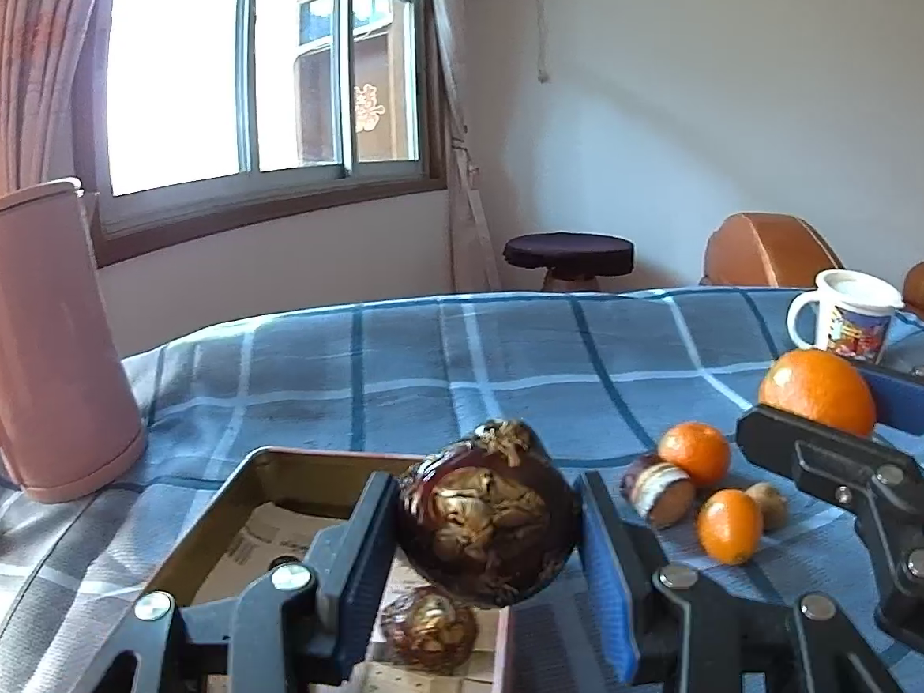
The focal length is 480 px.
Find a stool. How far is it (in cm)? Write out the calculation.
Position in the image: (569, 257)
Opposite edges: (504, 261), (634, 264)
Size in pixels = sqrt((634 - 504)^2 + (264 - 261)^2) = 130 px
Physical size: about 57.7 cm
Depth = focal length * physical size / size in pixels = 480 * 57.7 / 130 = 213.0 cm
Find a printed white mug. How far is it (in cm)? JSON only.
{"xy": [851, 320], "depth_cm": 36.1}
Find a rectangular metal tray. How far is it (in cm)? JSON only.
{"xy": [279, 466], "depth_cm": 25.1}
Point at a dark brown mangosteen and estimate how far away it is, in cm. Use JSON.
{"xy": [488, 525], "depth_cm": 9.5}
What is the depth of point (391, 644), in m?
0.168
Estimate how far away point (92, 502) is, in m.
0.251
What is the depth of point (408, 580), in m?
0.217
